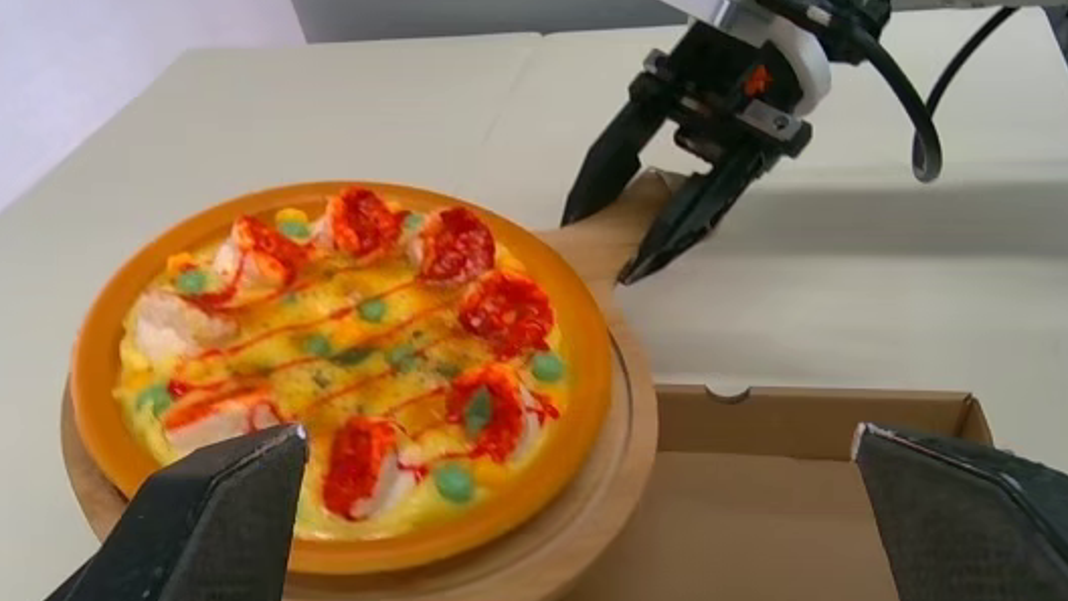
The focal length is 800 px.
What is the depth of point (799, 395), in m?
0.310
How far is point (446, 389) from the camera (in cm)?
22.9
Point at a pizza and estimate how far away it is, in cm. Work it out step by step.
Pixel: (377, 322)
Endpoints: (128, 426), (556, 313)
Span in the image = sqrt((556 - 128)^2 + (426 - 313)^2) = 443 px
Physical span: about 12.8 cm
Distance from the camera = focal length * physical span / span in the image = 800 * 12.8 / 443 = 23.1 cm
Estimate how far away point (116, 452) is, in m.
0.207
